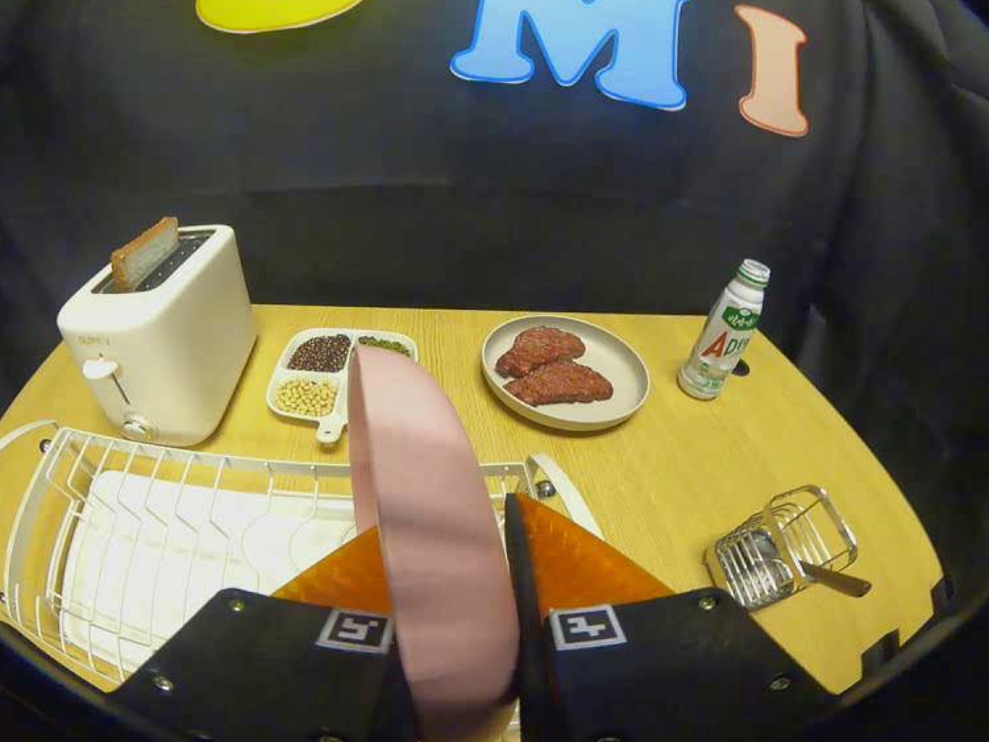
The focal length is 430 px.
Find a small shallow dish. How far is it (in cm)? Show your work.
Location: (609, 357)
Edges: (481, 352), (647, 394)
Span in the image = √((647 - 481)² + (394 - 352)²) = 171 px
Real span ≈ 21.6 cm
Distance = focal length · real span / span in the image = 430 · 21.6 / 171 = 54.3 cm
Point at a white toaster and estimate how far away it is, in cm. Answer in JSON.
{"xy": [158, 338], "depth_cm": 28.1}
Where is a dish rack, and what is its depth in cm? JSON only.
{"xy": [153, 526], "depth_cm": 25.0}
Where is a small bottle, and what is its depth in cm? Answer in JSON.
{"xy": [732, 322], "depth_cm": 44.8}
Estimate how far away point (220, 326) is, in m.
0.407
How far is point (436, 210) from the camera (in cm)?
61.5
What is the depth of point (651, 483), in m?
0.384
